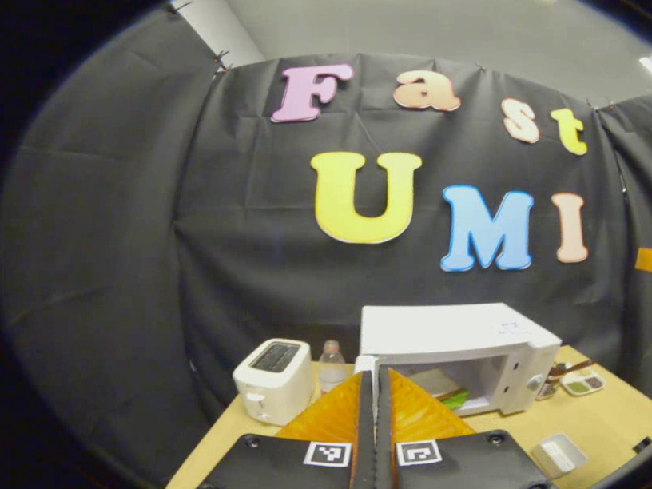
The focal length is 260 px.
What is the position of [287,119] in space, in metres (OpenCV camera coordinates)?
(-0.165, -0.524, 0.844)

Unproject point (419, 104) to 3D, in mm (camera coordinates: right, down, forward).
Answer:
(319, -606, 777)

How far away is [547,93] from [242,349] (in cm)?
190.7

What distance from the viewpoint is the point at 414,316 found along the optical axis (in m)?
0.552

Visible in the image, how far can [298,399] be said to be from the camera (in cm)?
48.1

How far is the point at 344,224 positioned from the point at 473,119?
0.678 m

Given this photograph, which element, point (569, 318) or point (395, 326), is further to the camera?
point (569, 318)

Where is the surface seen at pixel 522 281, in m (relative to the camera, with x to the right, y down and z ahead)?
(0.695, 0.148, 0.709)

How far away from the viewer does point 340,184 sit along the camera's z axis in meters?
0.783

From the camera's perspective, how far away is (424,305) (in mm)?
765

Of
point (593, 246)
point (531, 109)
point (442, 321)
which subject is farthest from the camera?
point (531, 109)

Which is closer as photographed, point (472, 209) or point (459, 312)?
point (459, 312)

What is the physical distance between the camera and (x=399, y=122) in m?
0.784

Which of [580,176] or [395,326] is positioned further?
[580,176]

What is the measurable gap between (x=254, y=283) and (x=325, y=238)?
28.3 cm

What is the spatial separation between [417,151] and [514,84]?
2.442 feet

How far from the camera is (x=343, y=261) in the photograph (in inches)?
30.58

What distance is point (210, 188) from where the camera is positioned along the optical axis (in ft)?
2.711

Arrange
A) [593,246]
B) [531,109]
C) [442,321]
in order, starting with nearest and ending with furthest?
[442,321] < [593,246] < [531,109]

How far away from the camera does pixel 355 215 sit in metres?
0.774

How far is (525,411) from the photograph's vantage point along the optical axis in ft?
1.150

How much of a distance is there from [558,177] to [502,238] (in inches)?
16.83

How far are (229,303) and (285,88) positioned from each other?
0.946 meters
